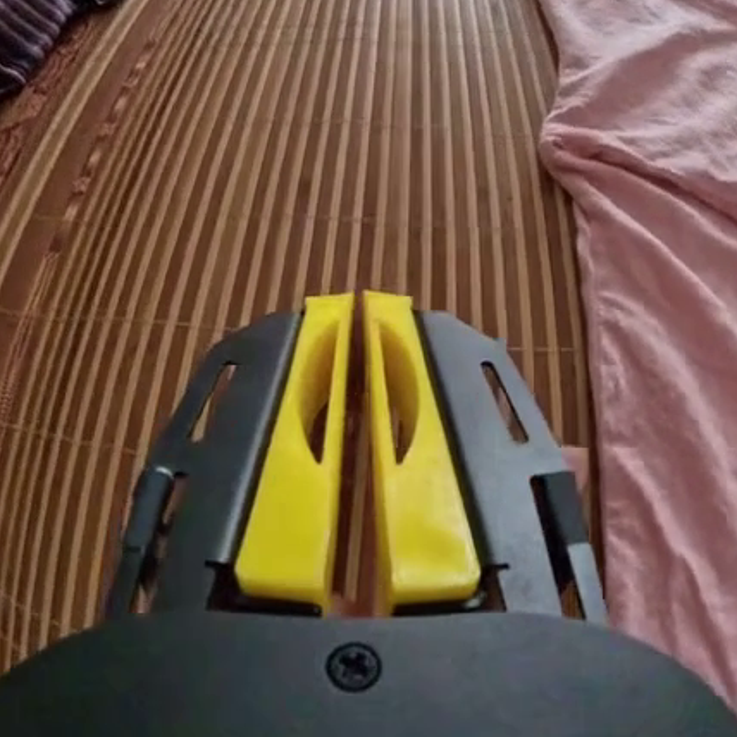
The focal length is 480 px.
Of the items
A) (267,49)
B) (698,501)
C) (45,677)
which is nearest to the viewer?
(45,677)

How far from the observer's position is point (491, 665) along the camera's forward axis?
0.170ft

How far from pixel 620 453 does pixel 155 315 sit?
241 millimetres

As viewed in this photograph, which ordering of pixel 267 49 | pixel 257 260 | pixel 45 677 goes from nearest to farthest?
1. pixel 45 677
2. pixel 257 260
3. pixel 267 49

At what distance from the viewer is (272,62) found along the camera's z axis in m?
0.299

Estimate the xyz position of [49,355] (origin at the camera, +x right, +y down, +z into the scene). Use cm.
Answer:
(-18.2, -0.3, 24.1)

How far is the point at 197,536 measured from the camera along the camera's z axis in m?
0.070

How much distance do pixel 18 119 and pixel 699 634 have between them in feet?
1.876

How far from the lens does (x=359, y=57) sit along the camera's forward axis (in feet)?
0.962

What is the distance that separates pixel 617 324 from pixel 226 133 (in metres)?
0.259

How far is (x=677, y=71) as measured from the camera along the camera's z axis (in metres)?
0.255

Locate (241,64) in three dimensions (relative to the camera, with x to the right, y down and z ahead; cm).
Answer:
(-9.2, -22.0, 30.1)

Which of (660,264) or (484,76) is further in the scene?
(484,76)

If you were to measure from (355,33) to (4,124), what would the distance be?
0.311m

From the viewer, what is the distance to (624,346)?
0.216 meters

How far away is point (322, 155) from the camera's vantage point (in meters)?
0.269

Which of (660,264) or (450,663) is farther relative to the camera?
(660,264)

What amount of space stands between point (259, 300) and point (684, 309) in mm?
219

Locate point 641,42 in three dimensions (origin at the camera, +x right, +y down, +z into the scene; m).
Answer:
(0.199, -0.223, 0.262)

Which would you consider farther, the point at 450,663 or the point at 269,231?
the point at 269,231

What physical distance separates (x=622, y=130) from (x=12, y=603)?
0.432m

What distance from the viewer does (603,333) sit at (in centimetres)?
21.9

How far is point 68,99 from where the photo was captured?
0.309 metres
